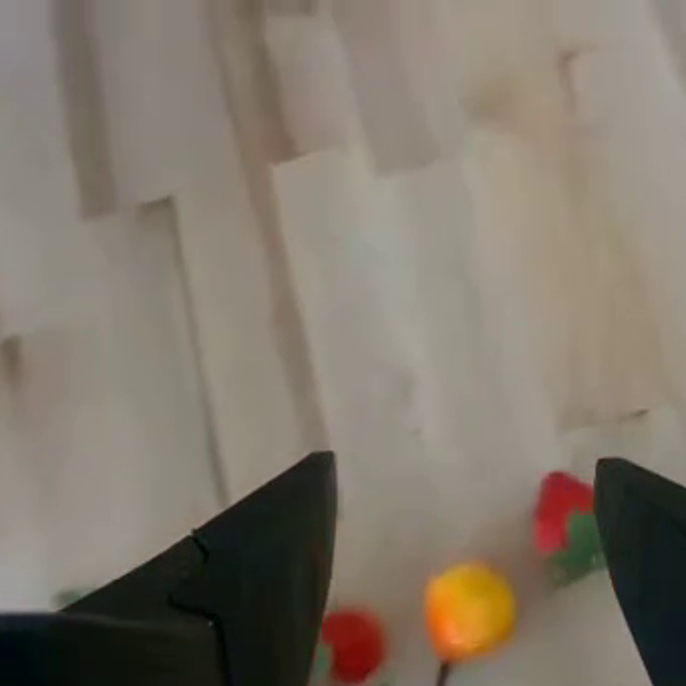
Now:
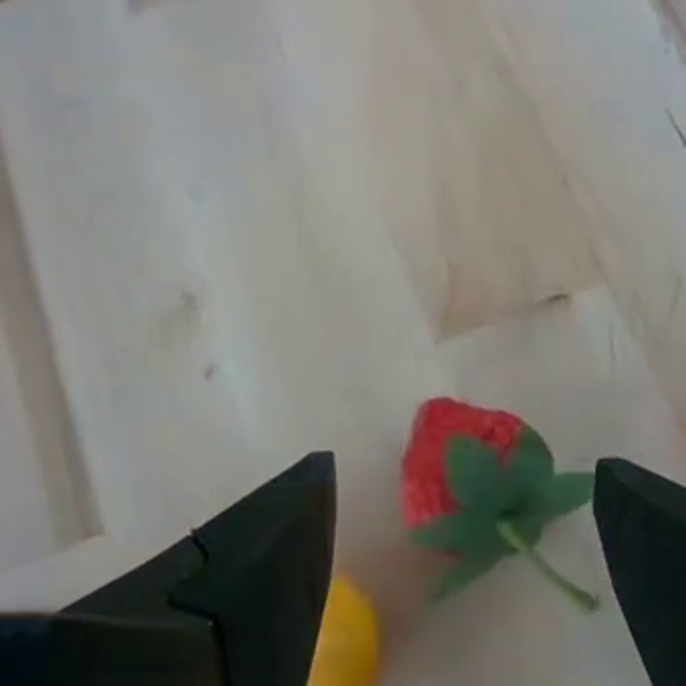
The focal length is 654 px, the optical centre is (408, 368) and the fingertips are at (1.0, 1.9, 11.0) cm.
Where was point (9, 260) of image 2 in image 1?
[292, 348]
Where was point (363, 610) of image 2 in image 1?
[512, 594]
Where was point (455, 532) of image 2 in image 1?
[565, 555]
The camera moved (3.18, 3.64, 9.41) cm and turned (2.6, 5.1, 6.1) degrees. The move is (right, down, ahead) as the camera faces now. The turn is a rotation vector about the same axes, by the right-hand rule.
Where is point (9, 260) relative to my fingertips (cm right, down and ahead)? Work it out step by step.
Same point in image 1: (292, 348)
Lens distortion: small
Corrected for the turn = (292, 348) rotated by (-2.6, -5.1, -6.1) degrees = (231, 393)
Parallax in x = 231 - 9 = 222 px
Pixels from centre = 231 - 408 = -177 px
Depth = (focal length * move right - pixels from centre * move ahead) / parallax = (654 * 3.18 - (-177) * 9.41) / 222 = (2079.72 - (-1665.57)) / 222 = 3745.29 / 222 = 16.9 cm
Right of the camera = (x - centre x) * depth / focal length = (9 - 408) * 16.9 / 654 = -10.3 cm
Down from the camera = (y - centre y) * depth / focal length = (260 - 368) * 16.9 / 654 = -2.8 cm
Offset = (right, down, depth) - fingertips = (-10.3, -2.8, 16.9) - (1.0, 1.9, 11.0) = (-11.3, -4.7, 5.9) cm
Between the fingers? no
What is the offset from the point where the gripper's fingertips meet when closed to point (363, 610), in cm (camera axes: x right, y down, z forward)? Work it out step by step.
Same point in image 1: (512, 594)
Lens distortion: small
Corrected for the turn = (512, 594) rotated by (-2.6, -5.1, -6.1) degrees = (479, 615)
Parallax in x = 479 - 363 = 116 px
Pixels from centre = 479 - 408 = 71 px
Depth = (focal length * move right - pixels from centre * move ahead) / parallax = (654 * 3.18 - 71 * 9.41) / 116 = (2079.72 - 668.11) / 116 = 1411.61 / 116 = 12.2 cm
Right of the camera = (x - centre x) * depth / focal length = (363 - 408) * 12.2 / 654 = -0.8 cm
Down from the camera = (y - centre y) * depth / focal length = (610 - 368) * 12.2 / 654 = 4.5 cm
Offset = (right, down, depth) - fingertips = (-0.8, 4.5, 12.2) - (1.0, 1.9, 11.0) = (-1.8, 2.6, 1.2) cm
Between the fingers? no
